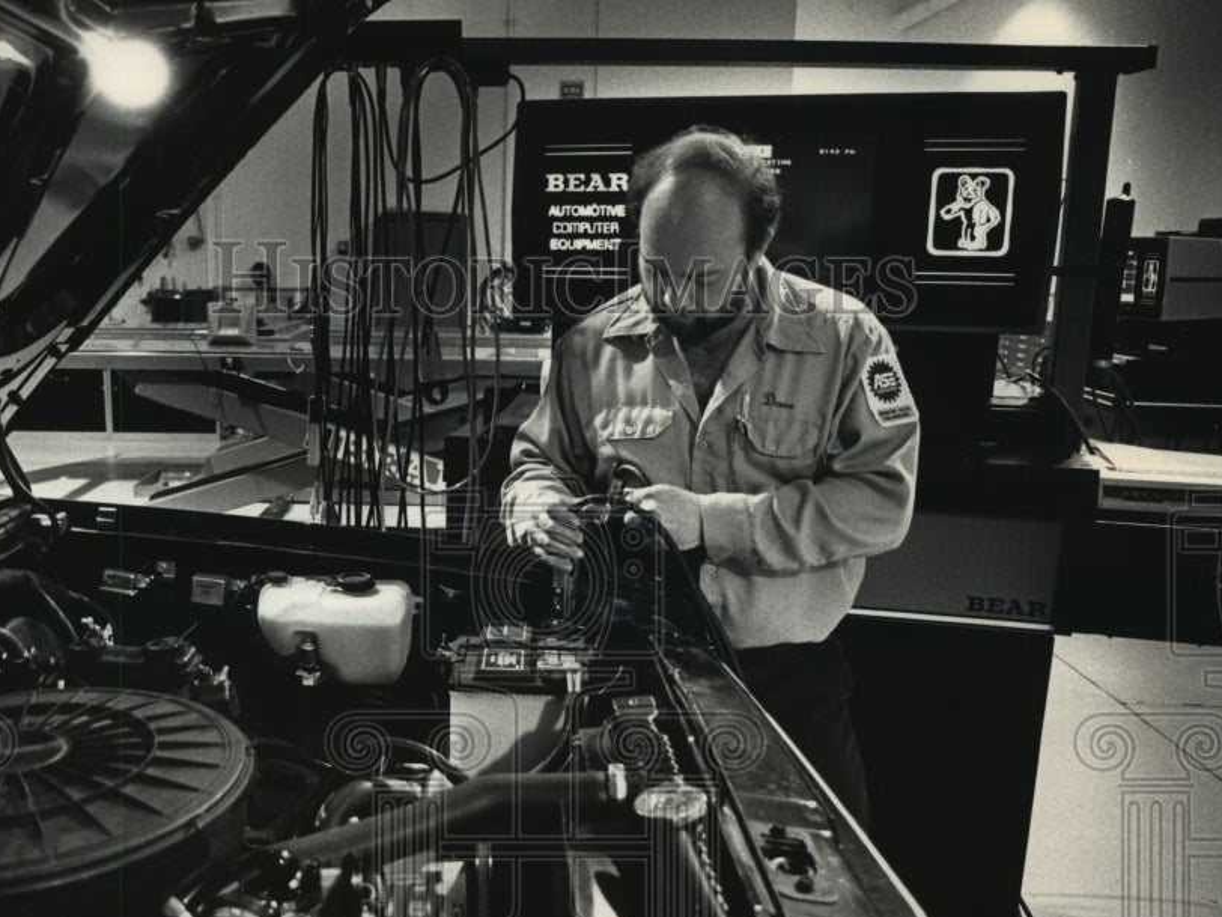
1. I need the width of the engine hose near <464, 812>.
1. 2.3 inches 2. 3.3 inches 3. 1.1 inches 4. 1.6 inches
4. 1.6 inches
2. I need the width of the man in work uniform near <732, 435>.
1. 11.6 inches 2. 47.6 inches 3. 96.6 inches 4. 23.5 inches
4. 23.5 inches
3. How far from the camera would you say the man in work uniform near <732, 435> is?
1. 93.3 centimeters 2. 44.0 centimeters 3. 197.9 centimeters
3. 197.9 centimeters
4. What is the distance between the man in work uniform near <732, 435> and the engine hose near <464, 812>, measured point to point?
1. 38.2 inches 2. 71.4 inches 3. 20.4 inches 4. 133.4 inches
1. 38.2 inches
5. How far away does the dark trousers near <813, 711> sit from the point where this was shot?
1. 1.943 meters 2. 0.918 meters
1. 1.943 meters
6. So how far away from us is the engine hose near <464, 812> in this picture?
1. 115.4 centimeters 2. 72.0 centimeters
1. 115.4 centimeters
